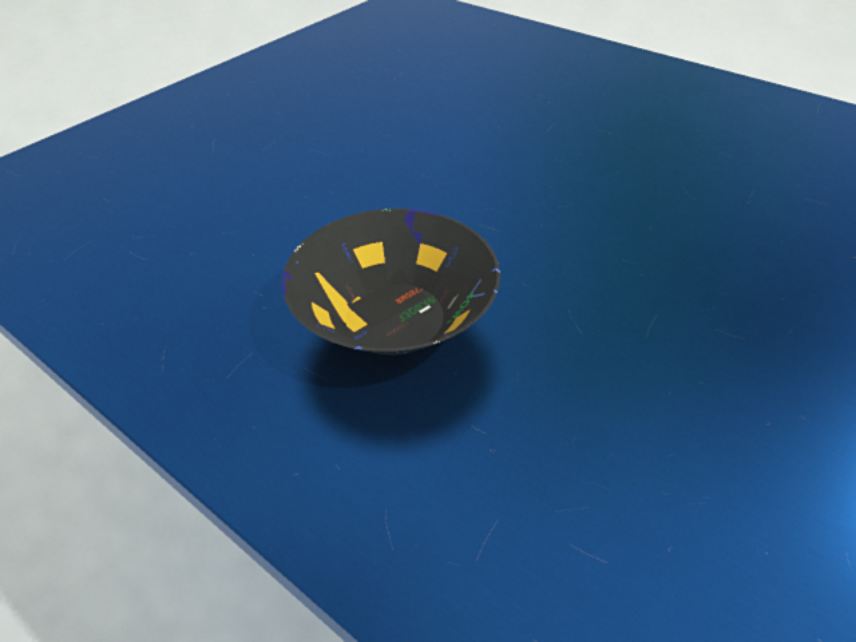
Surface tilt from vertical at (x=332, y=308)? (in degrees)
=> 41 degrees
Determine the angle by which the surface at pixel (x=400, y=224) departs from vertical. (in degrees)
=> 39 degrees
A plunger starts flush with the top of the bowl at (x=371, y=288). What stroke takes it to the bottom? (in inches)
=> 2 inches
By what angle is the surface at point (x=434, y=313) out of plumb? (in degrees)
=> 90 degrees
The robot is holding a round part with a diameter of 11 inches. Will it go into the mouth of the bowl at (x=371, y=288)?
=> no
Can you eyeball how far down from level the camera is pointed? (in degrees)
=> 45 degrees
